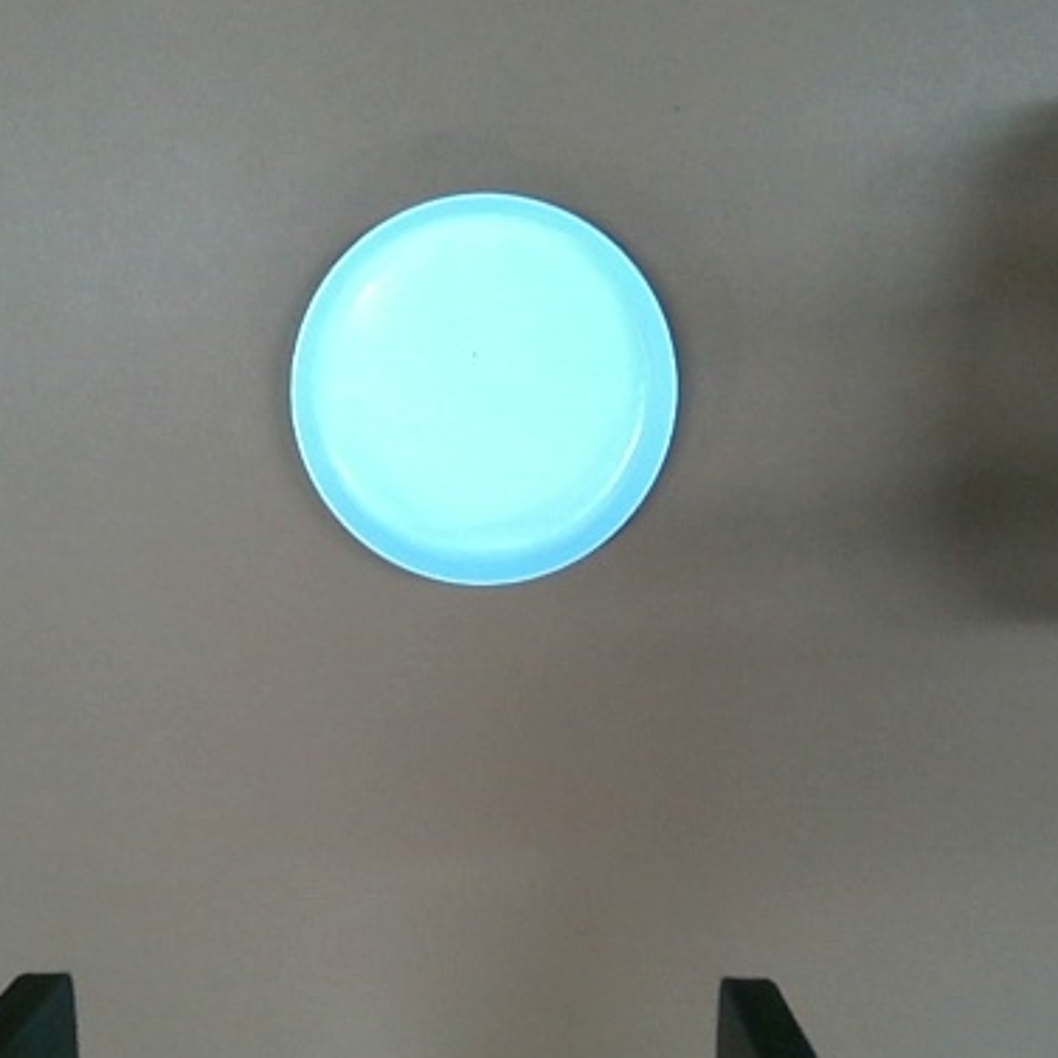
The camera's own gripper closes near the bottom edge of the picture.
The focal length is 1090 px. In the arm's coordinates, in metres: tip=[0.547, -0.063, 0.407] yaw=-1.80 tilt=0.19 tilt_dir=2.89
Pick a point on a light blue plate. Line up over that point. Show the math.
Light blue plate: at (485, 355)
Going straight down, the gripper lands at: (446, 528)
Offset right in the picture ≈ 0.021 m
Offset up in the picture ≈ 0.085 m
Picture right, in the arm's axes = (cos(yaw), sin(yaw)) = (cos(-1.80), sin(-1.80)) = (-0.227, -0.974)
Picture up, in the arm's axes = (-sin(yaw), cos(yaw)) = (0.974, -0.227)
Move = offset right · picture right + offset up · picture up = 0.021 · (-0.227, -0.974) + 0.085 · (0.974, -0.227) = (0.078, -0.040) m
Goal = tip + move = (0.547, -0.063) + (0.078, -0.040) = (0.625, -0.103) m
Distance to move = √(0.078² + (-0.040)²) = 0.088 m
Lined up before moving (within 0.02 m)? 0.088 ≥ 0.02, so no
